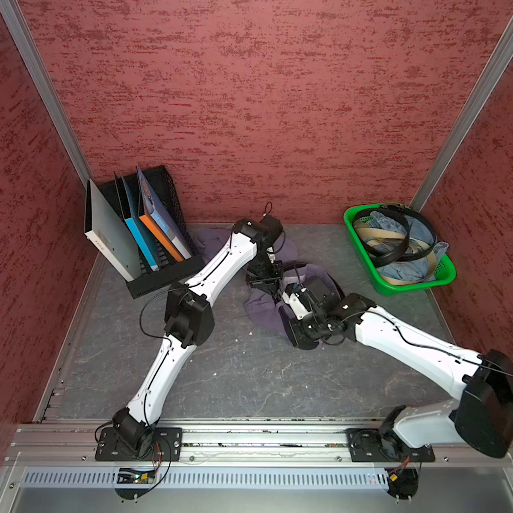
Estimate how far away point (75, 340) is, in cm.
96.5
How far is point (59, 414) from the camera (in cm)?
80.0
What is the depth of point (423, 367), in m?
0.48
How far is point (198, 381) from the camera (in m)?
0.85
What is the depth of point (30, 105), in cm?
81.5
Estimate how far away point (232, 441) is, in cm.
76.8
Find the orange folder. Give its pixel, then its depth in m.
(155, 232), 0.894 m
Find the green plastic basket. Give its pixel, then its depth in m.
(398, 251), 0.977 m
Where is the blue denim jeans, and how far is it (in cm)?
(412, 238), 103.3 cm
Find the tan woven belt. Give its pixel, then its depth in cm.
(364, 228), 114.3 cm
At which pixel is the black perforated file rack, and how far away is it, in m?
(157, 238), 0.914 m
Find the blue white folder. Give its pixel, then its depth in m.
(163, 213), 1.100 m
